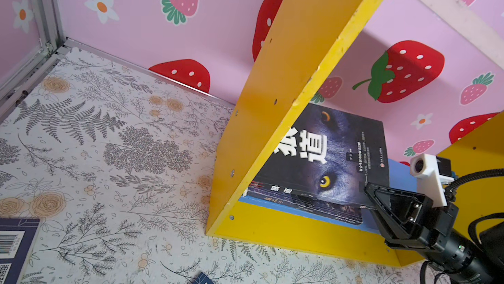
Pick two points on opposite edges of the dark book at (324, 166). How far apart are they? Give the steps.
Real size: about 14.8 cm
Edge pixels: (316, 199), (339, 110)
Size in pixels = sqrt((339 - 316)^2 + (199 - 110)^2) = 92 px
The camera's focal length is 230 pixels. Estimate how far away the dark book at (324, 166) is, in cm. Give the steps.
Distance = focal length * real size / size in pixels = 230 * 14.8 / 92 = 37.0 cm
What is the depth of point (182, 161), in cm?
47.3
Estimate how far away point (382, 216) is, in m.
0.345
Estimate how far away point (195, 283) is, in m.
0.359
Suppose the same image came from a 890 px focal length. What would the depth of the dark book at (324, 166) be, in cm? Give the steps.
Distance = focal length * real size / size in pixels = 890 * 14.8 / 92 = 143.2 cm
